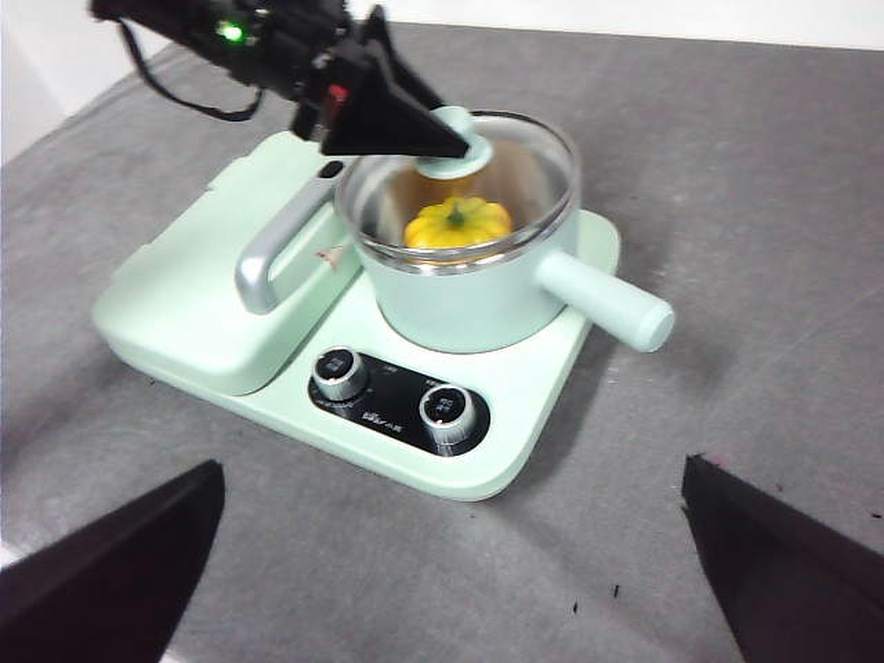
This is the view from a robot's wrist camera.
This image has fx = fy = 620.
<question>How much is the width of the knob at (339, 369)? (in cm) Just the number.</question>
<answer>3</answer>
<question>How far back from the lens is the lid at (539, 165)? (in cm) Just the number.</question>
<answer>42</answer>
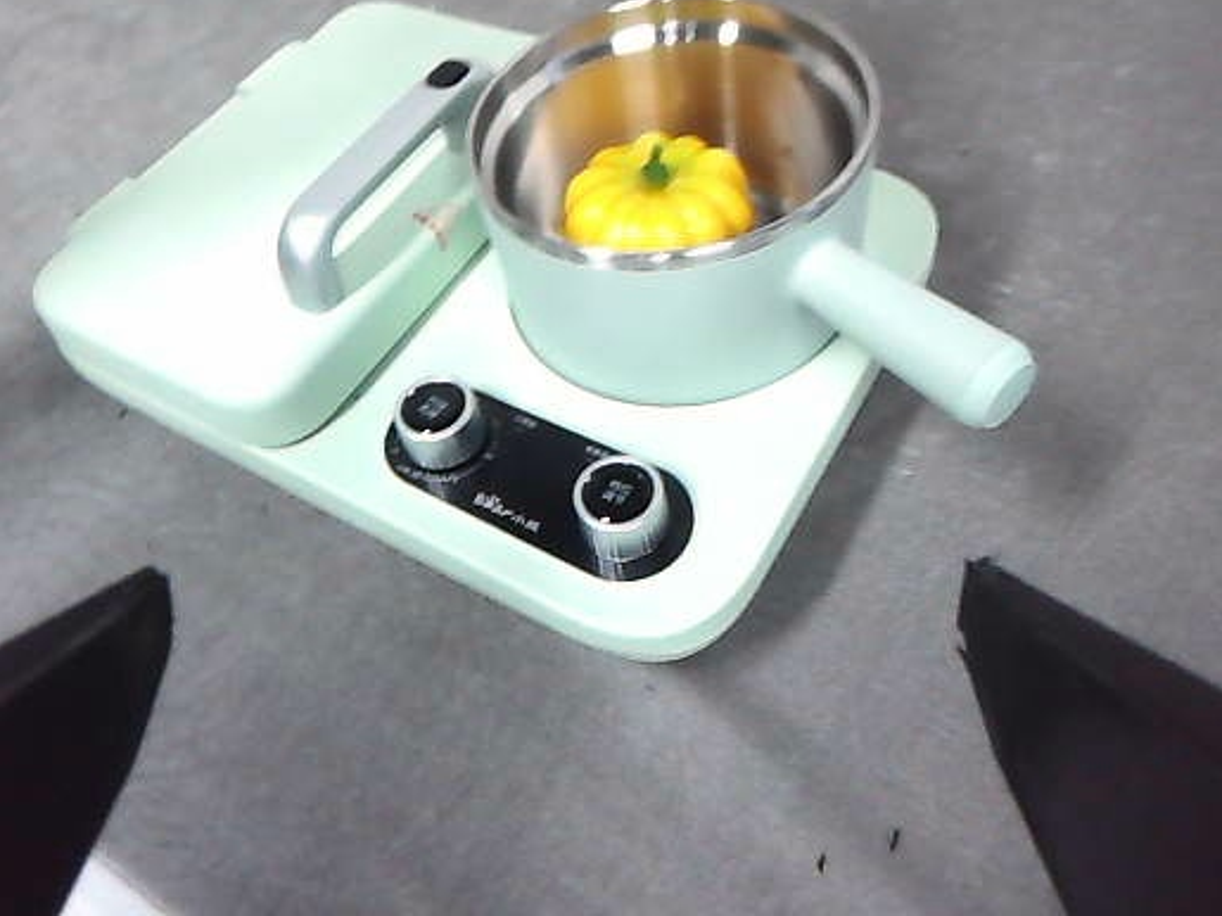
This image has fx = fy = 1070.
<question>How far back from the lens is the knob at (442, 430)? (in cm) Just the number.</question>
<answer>41</answer>
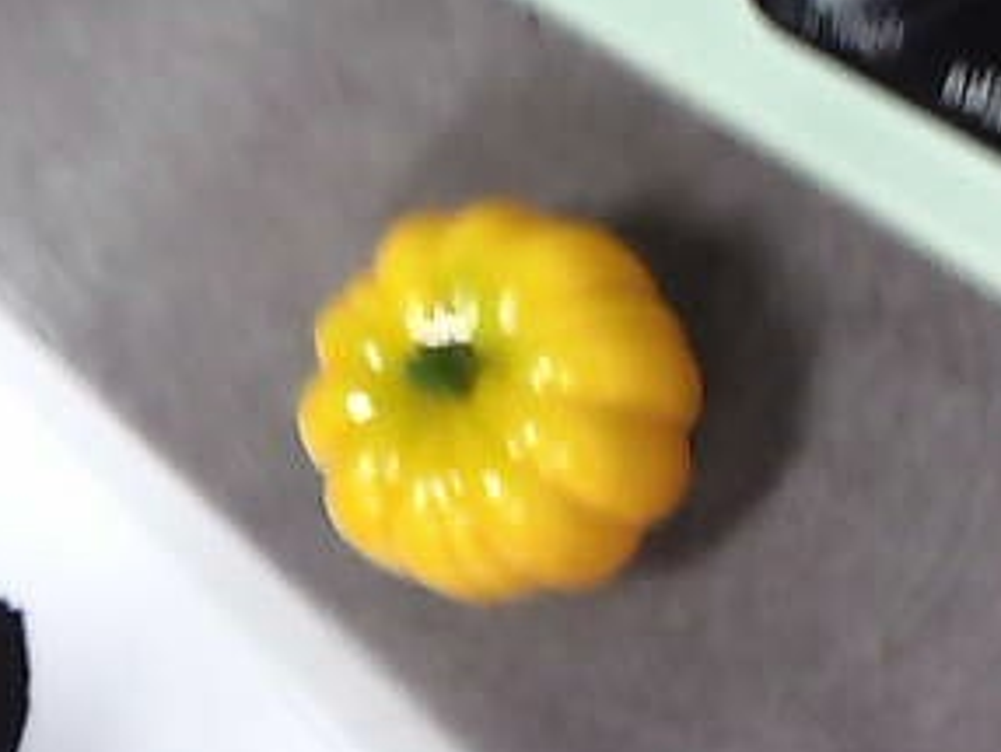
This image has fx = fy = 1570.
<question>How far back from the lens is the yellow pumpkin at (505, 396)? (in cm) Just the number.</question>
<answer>30</answer>
